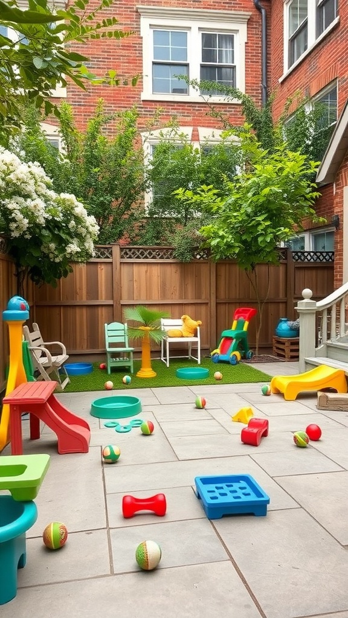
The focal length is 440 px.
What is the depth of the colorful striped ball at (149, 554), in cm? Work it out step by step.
Opposite edges: (148, 540), (148, 571)
True size: about 14.5 cm
Size in the image = 571 - 540 = 31 px
Depth = focal length * true size / size in the image = 440 * 14.5 / 31 = 205.8 cm
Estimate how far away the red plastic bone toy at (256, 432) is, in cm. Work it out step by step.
Opposite edges: (255, 417), (255, 446)
True size: about 25.4 cm
Size in the image = 446 - 417 = 29 px
Depth = focal length * true size / size in the image = 440 * 25.4 / 29 = 385.4 cm
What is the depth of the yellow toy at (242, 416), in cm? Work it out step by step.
Opposite edges: (232, 416), (253, 416)
True size: about 21.8 cm
Size in the image = 253 - 232 = 21 px
Depth = focal length * true size / size in the image = 440 * 21.8 / 21 = 456.8 cm
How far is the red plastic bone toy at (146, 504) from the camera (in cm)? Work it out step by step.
Opposite edges: (121, 507), (166, 504)
True size: about 26.7 cm
Size in the image = sqrt((166 - 121)^2 + (507 - 504)^2) = 45 px
Depth = focal length * true size / size in the image = 440 * 26.7 / 45 = 261.1 cm
